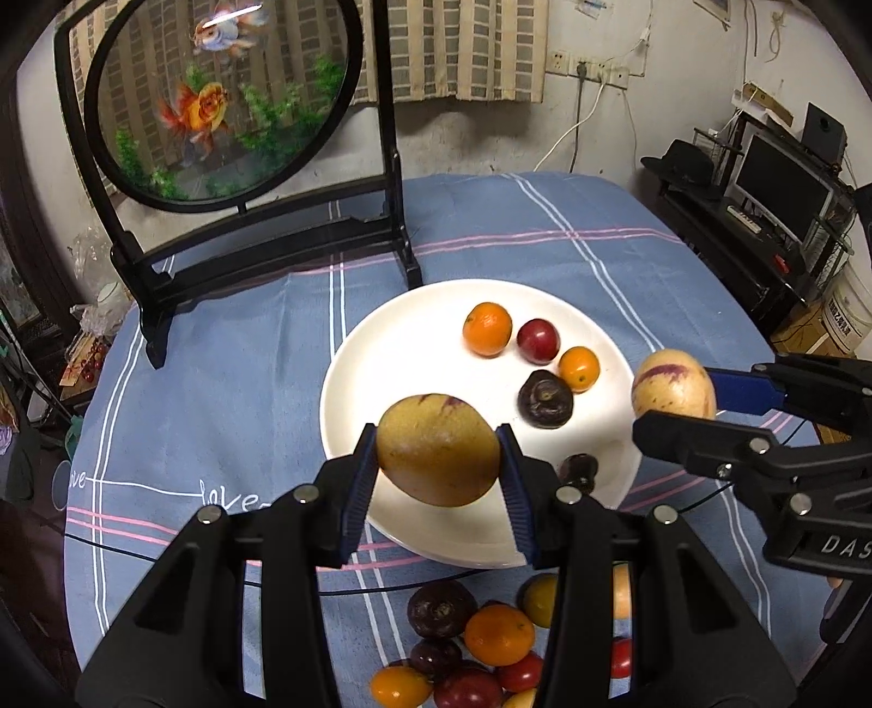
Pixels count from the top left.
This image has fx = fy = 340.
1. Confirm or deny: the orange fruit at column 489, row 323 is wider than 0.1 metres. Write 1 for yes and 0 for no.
0
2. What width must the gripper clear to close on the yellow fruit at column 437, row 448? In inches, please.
1.6 inches
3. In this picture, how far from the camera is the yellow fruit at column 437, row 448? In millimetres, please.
96 millimetres
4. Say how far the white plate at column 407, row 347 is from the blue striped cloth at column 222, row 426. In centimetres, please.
19.0 centimetres
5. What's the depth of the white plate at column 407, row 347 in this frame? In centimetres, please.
29.9 centimetres
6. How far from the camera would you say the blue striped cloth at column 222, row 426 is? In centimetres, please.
25.6 centimetres
